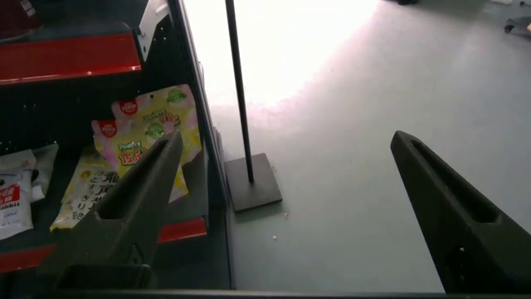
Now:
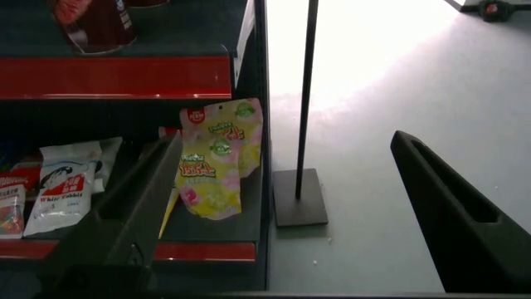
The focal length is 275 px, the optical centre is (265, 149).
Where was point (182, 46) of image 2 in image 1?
[89, 29]
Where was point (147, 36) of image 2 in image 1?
[54, 24]
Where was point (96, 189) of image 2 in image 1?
[35, 197]
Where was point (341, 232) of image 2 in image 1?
[295, 207]
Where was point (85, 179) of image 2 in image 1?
[20, 189]
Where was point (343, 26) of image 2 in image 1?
[277, 19]
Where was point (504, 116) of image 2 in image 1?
[422, 85]
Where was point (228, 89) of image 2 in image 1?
[137, 62]
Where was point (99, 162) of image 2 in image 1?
[34, 170]
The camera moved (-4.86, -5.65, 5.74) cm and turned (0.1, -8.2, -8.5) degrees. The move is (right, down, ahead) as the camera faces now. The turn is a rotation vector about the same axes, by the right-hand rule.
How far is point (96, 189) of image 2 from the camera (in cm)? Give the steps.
Match in image 1: (35, 197)
Lens distortion: small
With the camera's turn undone = (35, 197) rotated by (-0.1, 8.2, 8.5) degrees = (91, 164)
Shift in y = 164 - 189 = -25 px
Pixels from centre = 164 - 149 = 15 px
Depth = (focal length * move down - pixels from centre * move ahead) / shift = (275 * (-5.65) - 15 * 5.74) / (-25) = (-1553.75 - 86.1) / (-25) = -1639.85 / (-25) = 65.6 cm
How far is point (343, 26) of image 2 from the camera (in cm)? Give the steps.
Match in image 1: (277, 19)
Lens distortion: small
With the camera's turn undone = (277, 19) rotated by (-0.1, 8.2, 8.5) degrees = (336, 23)
Shift in x = 336 - 343 = -7 px, too small to triangulate
Depth ~ 229.0 cm
